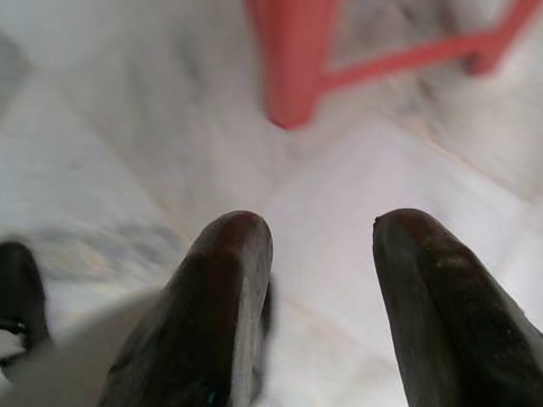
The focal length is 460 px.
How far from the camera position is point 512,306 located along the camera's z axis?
6.2 centimetres

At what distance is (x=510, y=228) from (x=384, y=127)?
229mm

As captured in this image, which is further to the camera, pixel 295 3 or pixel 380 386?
pixel 380 386

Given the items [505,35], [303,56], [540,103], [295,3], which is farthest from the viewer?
[540,103]

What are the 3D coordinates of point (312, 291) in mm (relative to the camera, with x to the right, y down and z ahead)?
(58, 123, 635)

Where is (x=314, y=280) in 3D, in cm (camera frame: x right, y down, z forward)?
(6.1, 10.8, 63.5)

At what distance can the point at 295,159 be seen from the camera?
640 mm

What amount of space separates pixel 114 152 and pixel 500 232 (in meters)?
0.564

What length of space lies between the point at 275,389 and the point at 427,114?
0.444 metres

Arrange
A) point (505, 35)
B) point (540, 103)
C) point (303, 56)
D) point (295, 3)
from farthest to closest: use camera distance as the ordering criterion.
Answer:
point (540, 103) > point (505, 35) > point (303, 56) > point (295, 3)

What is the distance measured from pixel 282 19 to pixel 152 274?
1.404 feet

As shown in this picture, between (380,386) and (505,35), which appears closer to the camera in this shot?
(505,35)

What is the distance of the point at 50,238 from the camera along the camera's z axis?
0.668 meters

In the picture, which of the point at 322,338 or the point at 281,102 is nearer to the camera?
the point at 281,102

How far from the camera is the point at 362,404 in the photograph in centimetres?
62.5

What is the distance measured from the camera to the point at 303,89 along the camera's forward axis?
49.7 cm

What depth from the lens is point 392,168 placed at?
2.065ft

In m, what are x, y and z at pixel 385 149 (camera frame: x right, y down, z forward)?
(0.162, -0.077, 0.631)

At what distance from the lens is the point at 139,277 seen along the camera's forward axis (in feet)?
2.151

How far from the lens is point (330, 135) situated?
2.089 ft

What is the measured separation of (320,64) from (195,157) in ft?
0.878

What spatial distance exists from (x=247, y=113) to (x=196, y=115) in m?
0.073

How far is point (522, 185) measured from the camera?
61.6 cm
